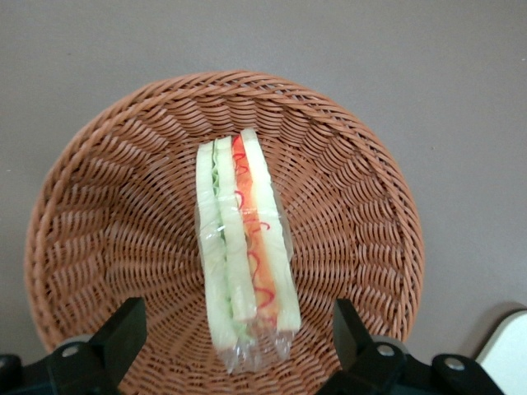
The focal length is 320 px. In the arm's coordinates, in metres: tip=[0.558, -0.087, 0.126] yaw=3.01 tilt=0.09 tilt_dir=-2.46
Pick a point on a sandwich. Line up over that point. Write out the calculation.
Sandwich: pixel (243, 251)
Going straight down, the gripper lands at: (242, 303)
Gap right in the picture ≈ 0.001 m
Gap up in the picture ≈ 0.022 m
Picture right, in the arm's axes = (cos(yaw), sin(yaw)) = (cos(3.01), sin(3.01)) = (-0.991, 0.131)
Picture up, in the arm's axes = (-sin(yaw), cos(yaw)) = (-0.131, -0.991)
Move = gap right · picture right + gap up · picture up = 0.001 · (-0.991, 0.131) + 0.022 · (-0.131, -0.991) = (-0.004, -0.022) m
Goal = tip + move = (0.558, -0.087) + (-0.004, -0.022) = (0.554, -0.109) m
Distance to move = √((-0.004)² + (-0.022)²) = 0.022 m
Already lined up (within 0.02 m)? 0.022 ≥ 0.02, so no
